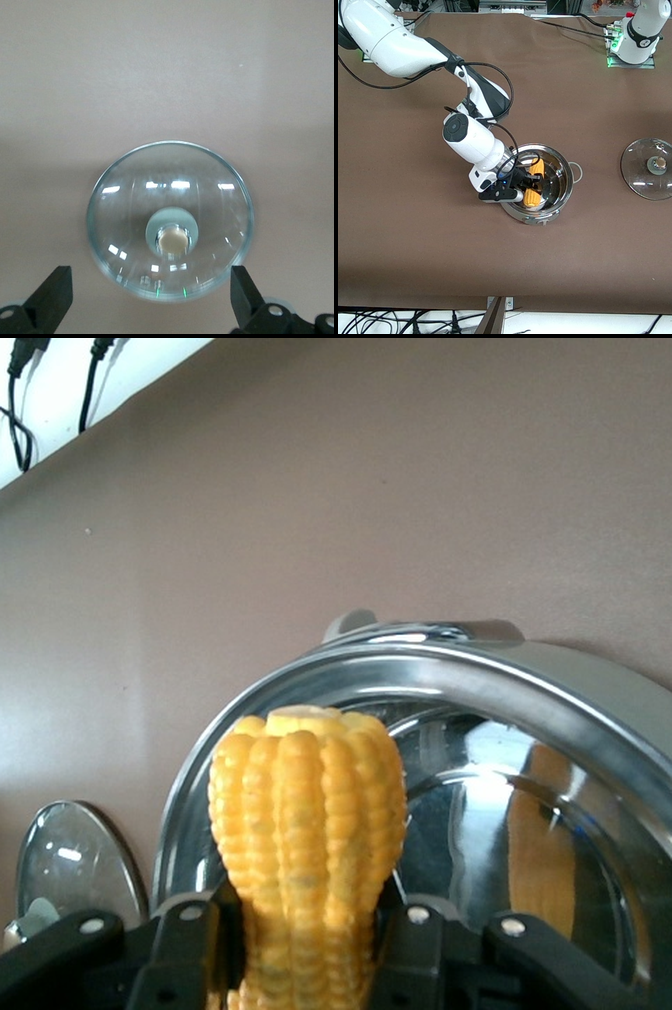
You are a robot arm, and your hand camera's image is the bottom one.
<question>Which sits closer to the camera, the point at (635, 808) or the point at (320, 411), in this frame?</question>
<answer>The point at (635, 808)</answer>
<question>Which sits closer to the camera, the point at (297, 469) or the point at (451, 647), in this frame?</question>
<answer>The point at (451, 647)</answer>
<question>Which sits closer to the camera, the corn near (307, 843) or the point at (22, 823), in this frame?</question>
<answer>The corn near (307, 843)</answer>
<question>Which sits closer to the camera, the point at (3, 498) or the point at (543, 413), in this frame?</question>
<answer>The point at (543, 413)</answer>
<question>Can you measure the point at (635, 808) to the corn near (307, 843)?</question>
<answer>82 mm</answer>
